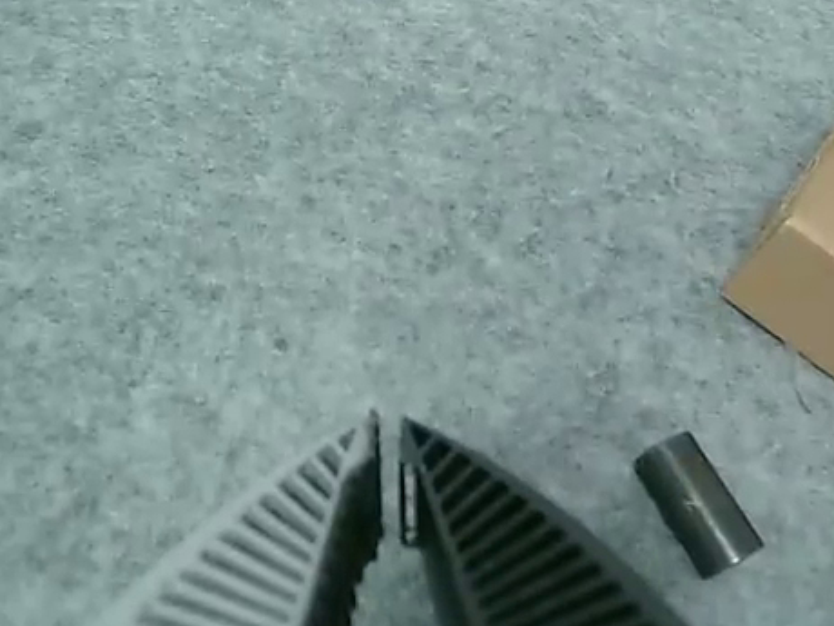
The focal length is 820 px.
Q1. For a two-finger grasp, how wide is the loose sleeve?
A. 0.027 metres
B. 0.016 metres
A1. B

